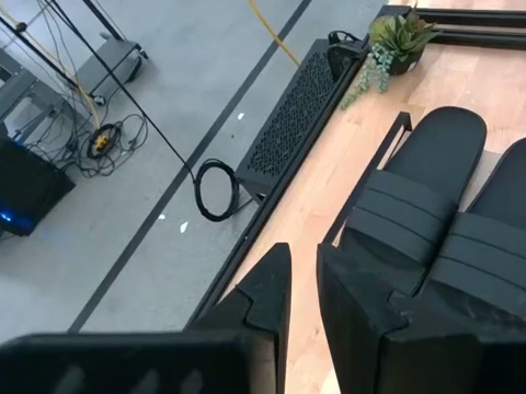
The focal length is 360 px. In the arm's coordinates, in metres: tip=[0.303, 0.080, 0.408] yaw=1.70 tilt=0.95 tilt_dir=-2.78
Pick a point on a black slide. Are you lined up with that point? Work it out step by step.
Black slide: at (406, 208)
Where the gripper would land, going straight down: (387, 384)
Gap right in the picture: about 0.050 m
Gap up in the picture: about 0.128 m
Picture right, in the arm's axes = (cos(yaw), sin(yaw)) = (cos(1.70), sin(1.70)) = (-0.129, 0.992)
Picture up, in the arm's axes = (-sin(yaw), cos(yaw)) = (-0.992, -0.129)
Move = gap right * picture right + gap up * picture up = 0.050 * (-0.129, 0.992) + 0.128 * (-0.992, -0.129) = (-0.133, 0.033) m
Goal = tip + move = (0.303, 0.080) + (-0.133, 0.033) = (0.170, 0.113) m
Distance to move = sqrt((-0.133)^2 + 0.033^2) = 0.137 m
Lined up (within 0.02 m)? 0.137 >= 0.02, so no
